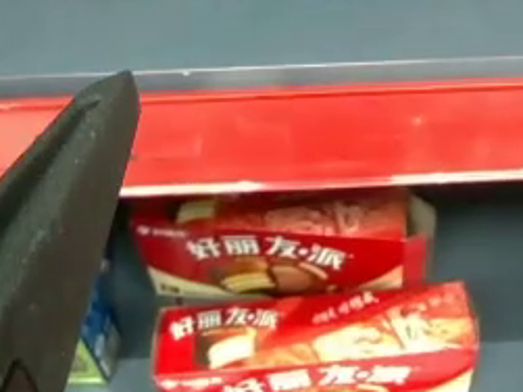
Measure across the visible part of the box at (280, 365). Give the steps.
Physical span ≈ 23.7 cm
Edges: (154, 377), (476, 347)
Apparent span = √((476 - 154)² + (377 - 347)²) = 323 px
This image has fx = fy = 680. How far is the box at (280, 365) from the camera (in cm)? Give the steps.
Distance = focal length × physical span / apparent span = 680 × 23.7 / 323 = 49.9 cm
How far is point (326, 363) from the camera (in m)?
0.500
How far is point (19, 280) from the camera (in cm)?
7.8
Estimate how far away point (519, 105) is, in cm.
26.0
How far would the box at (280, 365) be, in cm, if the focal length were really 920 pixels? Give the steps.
Distance = focal length × physical span / apparent span = 920 × 23.7 / 323 = 67.5 cm
